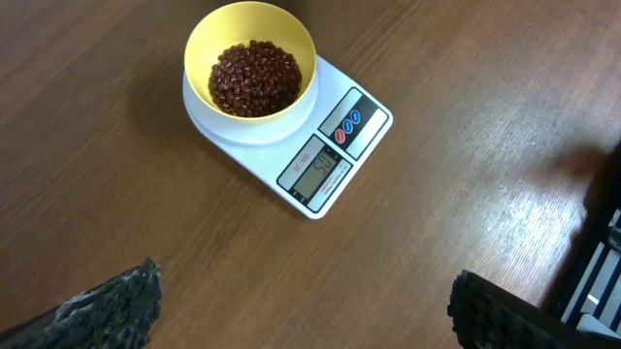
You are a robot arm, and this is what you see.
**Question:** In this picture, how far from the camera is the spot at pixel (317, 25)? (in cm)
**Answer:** I'd estimate 39.8 centimeters.

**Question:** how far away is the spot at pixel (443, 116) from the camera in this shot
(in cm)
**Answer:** Depth: 38.4 centimeters.

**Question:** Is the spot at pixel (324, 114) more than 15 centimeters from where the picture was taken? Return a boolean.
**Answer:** True

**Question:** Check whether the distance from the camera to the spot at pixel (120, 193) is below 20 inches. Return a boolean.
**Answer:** True

